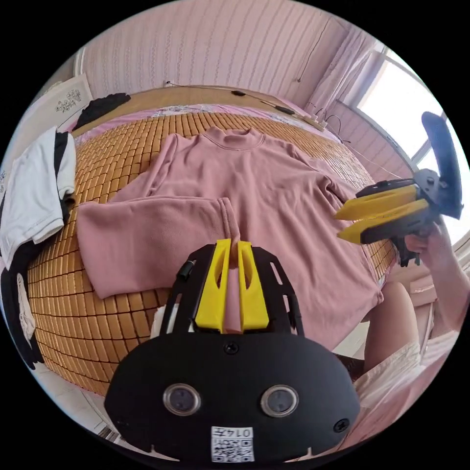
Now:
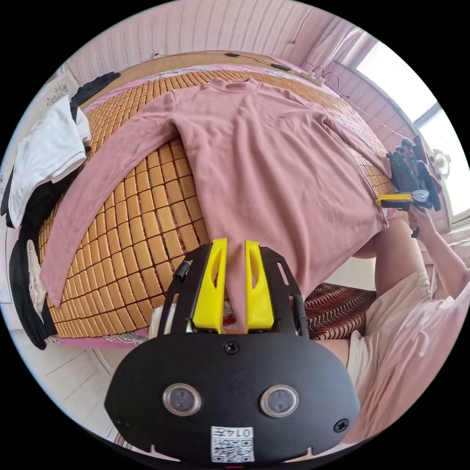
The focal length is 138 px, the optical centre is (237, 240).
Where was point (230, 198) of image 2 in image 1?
hidden
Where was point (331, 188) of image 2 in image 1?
[326, 281]
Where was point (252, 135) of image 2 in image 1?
[243, 219]
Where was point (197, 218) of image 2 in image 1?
hidden
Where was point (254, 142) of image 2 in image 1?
[244, 230]
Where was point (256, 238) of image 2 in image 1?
hidden
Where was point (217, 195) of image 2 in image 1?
hidden
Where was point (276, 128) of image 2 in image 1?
[273, 204]
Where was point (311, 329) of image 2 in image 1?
hidden
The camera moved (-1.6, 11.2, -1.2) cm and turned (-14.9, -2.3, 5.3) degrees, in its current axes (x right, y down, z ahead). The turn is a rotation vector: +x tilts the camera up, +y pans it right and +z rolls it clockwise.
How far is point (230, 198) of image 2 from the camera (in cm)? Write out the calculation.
Match in image 1: hidden, so can't triangulate
Estimated depth ≈ 20.0 cm
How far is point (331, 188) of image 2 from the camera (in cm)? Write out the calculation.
Match in image 1: (326, 281)
Lens distortion: too large to triangulate
Estimated depth ≈ 23.9 cm
